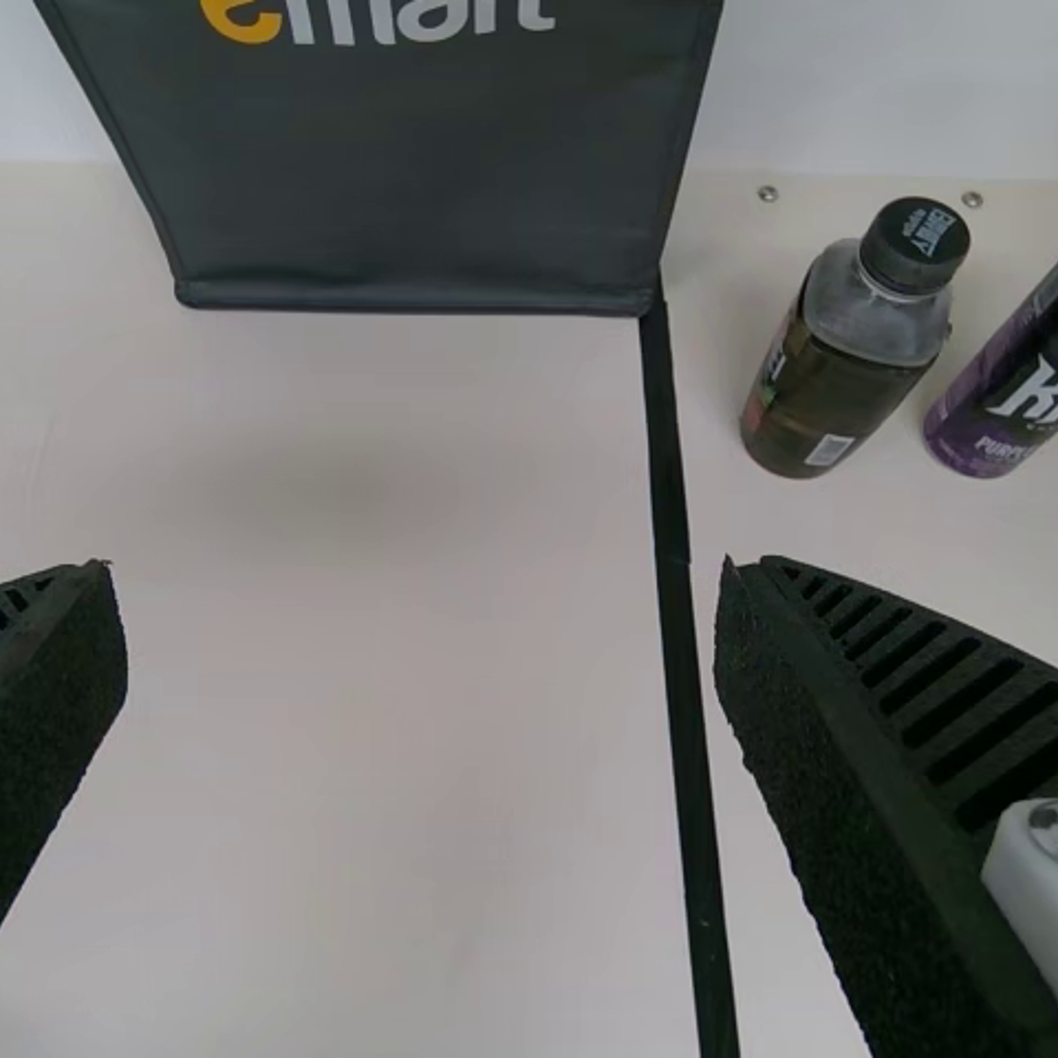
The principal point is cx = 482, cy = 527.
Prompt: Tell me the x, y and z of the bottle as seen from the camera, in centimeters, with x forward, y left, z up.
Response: 38.7, -16.6, 8.3

